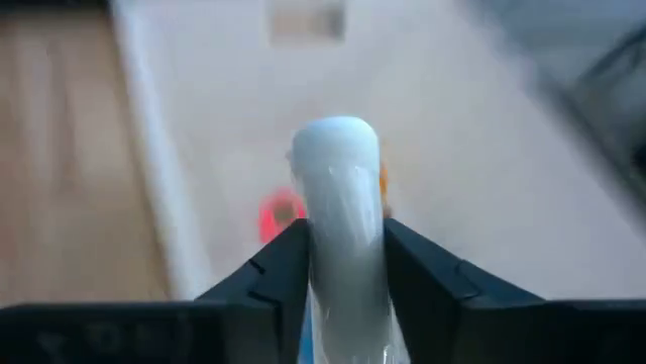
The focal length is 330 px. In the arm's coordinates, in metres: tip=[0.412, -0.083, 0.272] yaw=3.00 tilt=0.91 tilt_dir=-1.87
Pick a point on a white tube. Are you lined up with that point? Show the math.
White tube: at (338, 191)
Going straight down, the gripper lands at: (353, 238)
Offset right in the image ≈ -0.009 m
Offset up in the image ≈ 0.006 m
Image right, in the arm's axes = (cos(yaw), sin(yaw)) = (cos(3.00), sin(3.00)) = (-0.990, 0.141)
Image up, in the arm's axes = (-sin(yaw), cos(yaw)) = (-0.141, -0.990)
Move = offset right * image right + offset up * image up = -0.009 * (-0.990, 0.141) + 0.006 * (-0.141, -0.990) = (0.008, -0.007) m
Goal = tip + move = (0.412, -0.083) + (0.008, -0.007) = (0.420, -0.090) m
Distance to move = sqrt(0.008^2 + (-0.007)^2) = 0.011 m
Lined up (within 0.02 m)? 0.011 < 0.02, so yes
